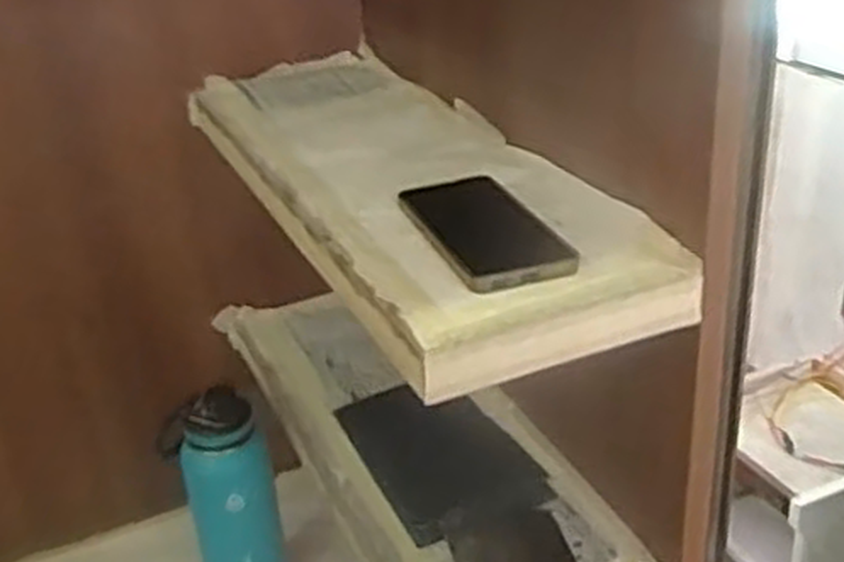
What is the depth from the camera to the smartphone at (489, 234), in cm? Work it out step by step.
Opposite edges: (398, 195), (578, 269)
Real size parallel to the image plane ~ 13.9 cm
Size in the image = sqrt((578 - 398)**2 + (269 - 195)**2) = 195 px
Focal length ~ 1000 px
Distance from the camera = focal length * real size / size in the image = 1000 * 13.9 / 195 = 71.3 cm
